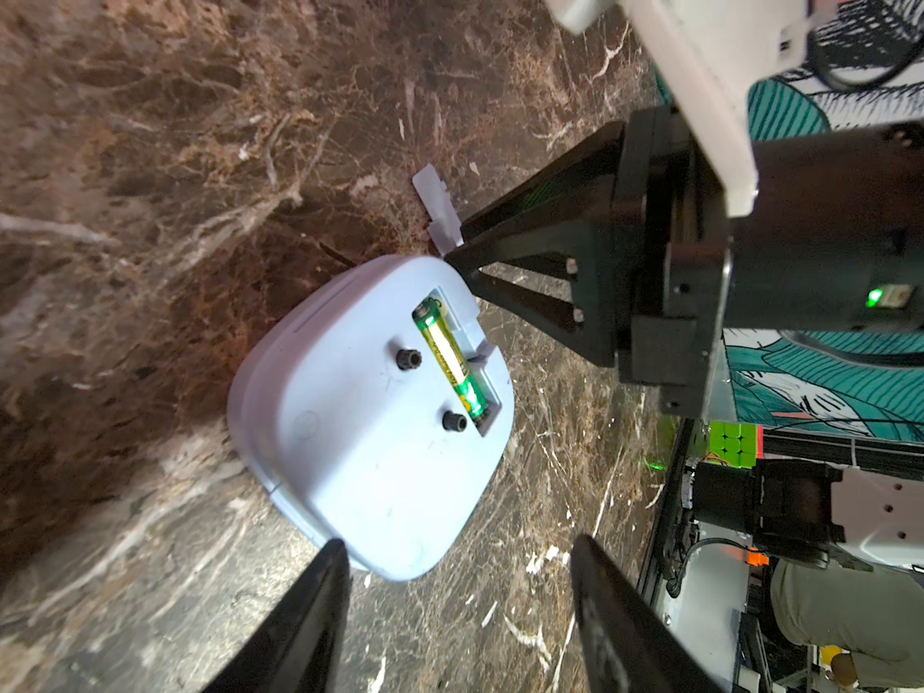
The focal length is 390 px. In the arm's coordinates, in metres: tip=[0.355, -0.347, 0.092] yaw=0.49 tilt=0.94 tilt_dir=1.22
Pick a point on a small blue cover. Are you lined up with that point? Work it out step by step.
Small blue cover: pixel (434, 204)
Going straight down, the gripper lands at: (385, 524)
Offset right in the picture: about 0.052 m
Offset up in the picture: about 0.119 m
Picture right, in the arm's axes = (cos(yaw), sin(yaw)) = (cos(0.49), sin(0.49)) = (0.882, 0.471)
Picture up, in the arm's axes = (-sin(yaw), cos(yaw)) = (-0.471, 0.882)
Move = offset right * picture right + offset up * picture up = 0.052 * (0.882, 0.471) + 0.119 * (-0.471, 0.882) = (-0.010, 0.129) m
Target = tip + move = (0.355, -0.347) + (-0.010, 0.129) = (0.345, -0.218) m
Length of the move = sqrt((-0.010)^2 + 0.129^2) = 0.129 m
Lined up (within 0.02 m)? 0.129 >= 0.02, so no
